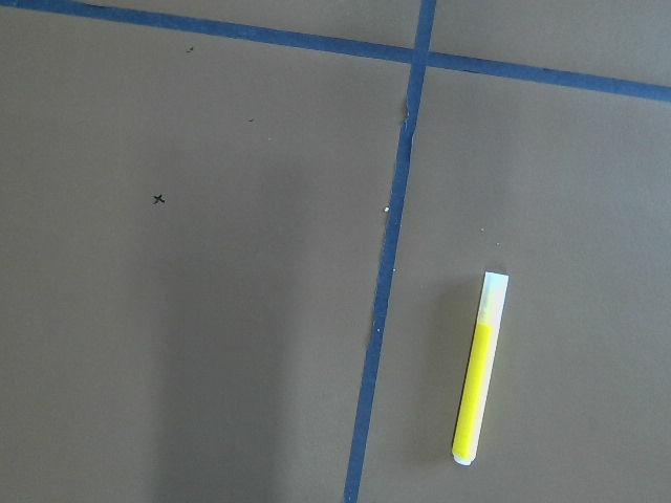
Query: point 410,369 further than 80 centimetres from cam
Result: No.
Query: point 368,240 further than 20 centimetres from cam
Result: Yes.
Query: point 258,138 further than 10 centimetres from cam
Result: Yes.
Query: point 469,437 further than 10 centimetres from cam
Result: Yes.
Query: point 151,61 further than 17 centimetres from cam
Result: Yes.
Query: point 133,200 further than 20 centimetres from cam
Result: Yes.
